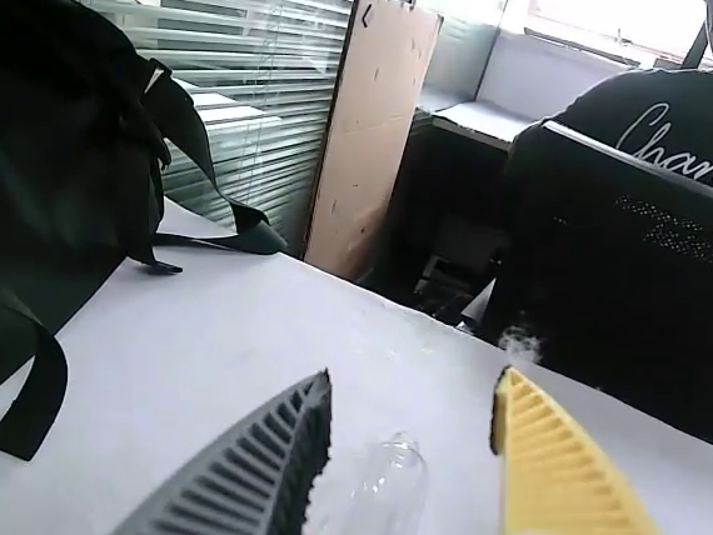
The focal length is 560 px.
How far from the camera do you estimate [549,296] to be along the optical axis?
608 millimetres

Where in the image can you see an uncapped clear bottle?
(385,490)

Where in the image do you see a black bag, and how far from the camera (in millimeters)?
[60,176], 420 millimeters

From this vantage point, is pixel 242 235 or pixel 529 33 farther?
pixel 529 33

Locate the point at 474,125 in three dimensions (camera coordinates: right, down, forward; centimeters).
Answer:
(32.9, -39.5, 156.4)

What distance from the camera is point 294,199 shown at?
41.01 inches

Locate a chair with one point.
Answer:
(648, 278)

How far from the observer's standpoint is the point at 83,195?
1.427 feet

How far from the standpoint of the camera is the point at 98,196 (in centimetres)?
44.7

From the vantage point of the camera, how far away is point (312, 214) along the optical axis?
3.541 ft

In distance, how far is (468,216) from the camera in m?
1.868

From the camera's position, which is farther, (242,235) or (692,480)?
(242,235)

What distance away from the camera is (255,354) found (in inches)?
16.57

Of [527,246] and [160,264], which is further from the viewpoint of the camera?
[527,246]

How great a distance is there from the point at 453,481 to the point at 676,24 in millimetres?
1956

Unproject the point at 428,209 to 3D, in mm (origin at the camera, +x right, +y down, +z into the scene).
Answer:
(239, -193, 1867)

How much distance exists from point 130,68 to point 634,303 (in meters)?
0.505

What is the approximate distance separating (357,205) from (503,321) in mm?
650

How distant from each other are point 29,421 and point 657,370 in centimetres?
55.7

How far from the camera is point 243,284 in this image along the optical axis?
1.642ft
